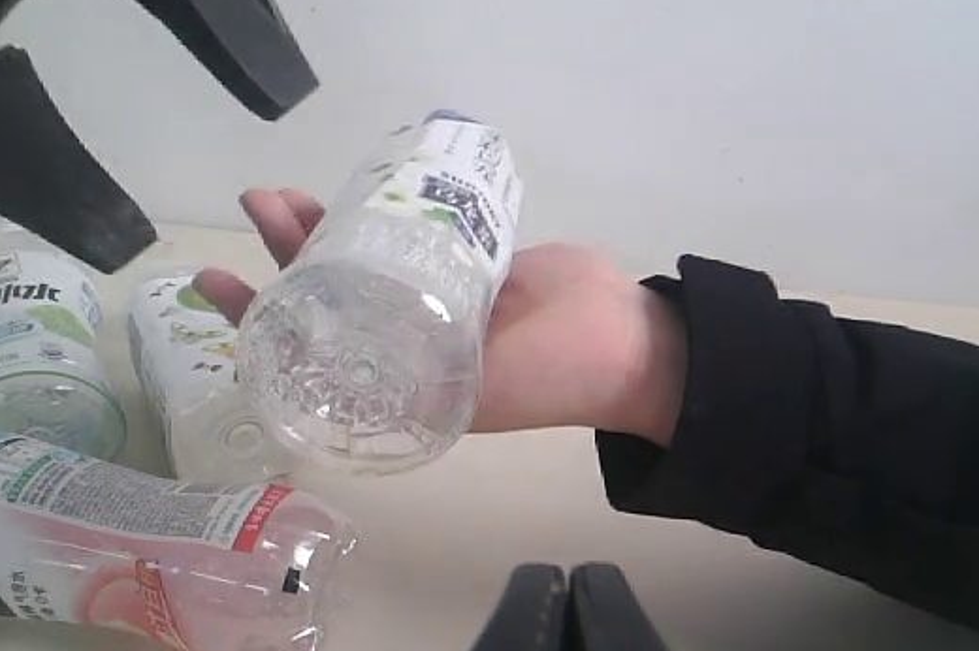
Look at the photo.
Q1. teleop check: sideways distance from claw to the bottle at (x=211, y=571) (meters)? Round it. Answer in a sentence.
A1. Relative to the jaws, the side-to-side position of the bottle at (x=211, y=571) is 0.11 m to the left.

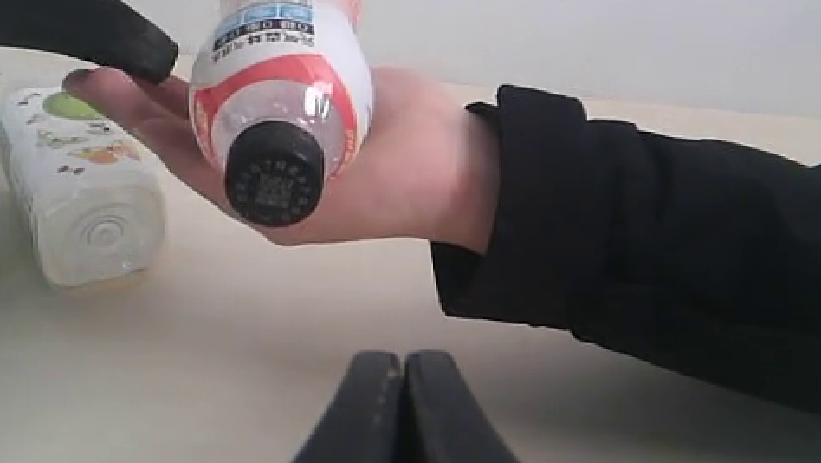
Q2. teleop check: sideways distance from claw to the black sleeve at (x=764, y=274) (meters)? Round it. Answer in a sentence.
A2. Relative to the jaws, the side-to-side position of the black sleeve at (x=764, y=274) is 0.13 m to the right.

